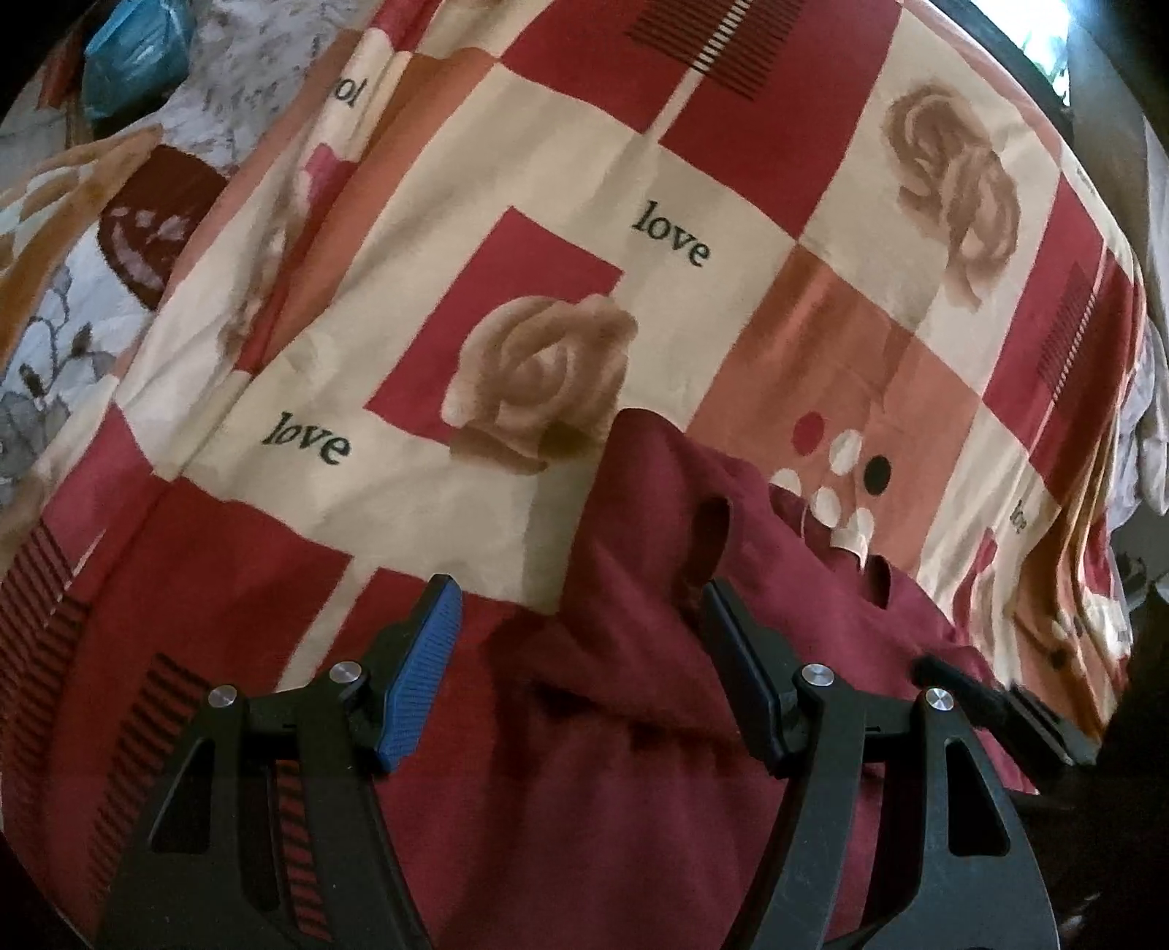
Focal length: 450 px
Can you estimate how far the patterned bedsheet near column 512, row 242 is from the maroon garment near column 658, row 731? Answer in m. roughly 0.273 meters
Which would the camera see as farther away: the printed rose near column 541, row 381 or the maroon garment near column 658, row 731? I think the printed rose.
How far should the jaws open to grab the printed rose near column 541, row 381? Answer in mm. About 103 millimeters, judging by the image.
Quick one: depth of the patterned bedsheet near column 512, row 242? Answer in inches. Close to 9.8 inches.
